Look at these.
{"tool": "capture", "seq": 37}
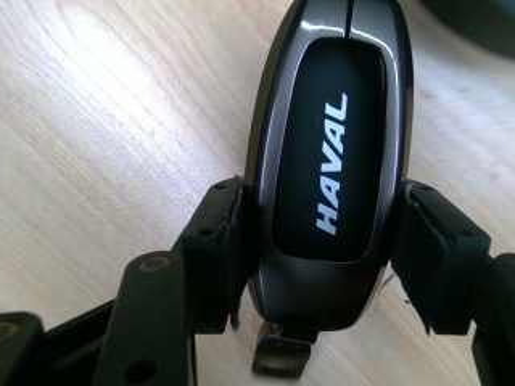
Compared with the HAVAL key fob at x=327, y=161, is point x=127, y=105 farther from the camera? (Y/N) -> Y
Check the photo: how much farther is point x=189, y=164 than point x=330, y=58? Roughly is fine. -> 3 inches
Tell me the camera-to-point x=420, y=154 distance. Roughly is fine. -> 5 inches
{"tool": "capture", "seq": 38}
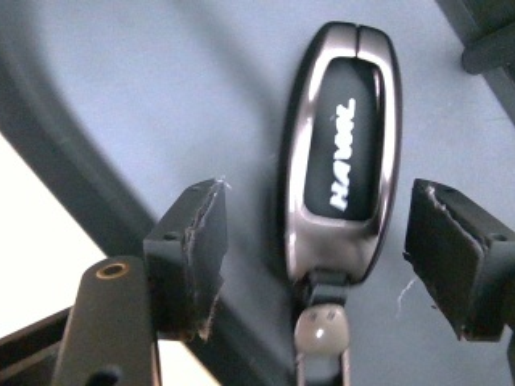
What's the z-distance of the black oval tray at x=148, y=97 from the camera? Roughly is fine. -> 5 inches
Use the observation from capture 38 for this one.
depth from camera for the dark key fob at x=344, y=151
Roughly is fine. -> 5 inches
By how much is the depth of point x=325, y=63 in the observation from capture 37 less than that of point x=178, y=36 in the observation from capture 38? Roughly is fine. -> 2 inches
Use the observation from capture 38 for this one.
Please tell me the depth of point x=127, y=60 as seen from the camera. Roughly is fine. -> 5 inches
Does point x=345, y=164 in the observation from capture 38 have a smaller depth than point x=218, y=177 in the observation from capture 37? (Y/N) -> Y
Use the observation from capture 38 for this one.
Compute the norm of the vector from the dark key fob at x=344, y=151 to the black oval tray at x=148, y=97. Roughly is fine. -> 3 inches
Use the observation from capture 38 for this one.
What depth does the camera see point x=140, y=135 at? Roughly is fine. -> 5 inches
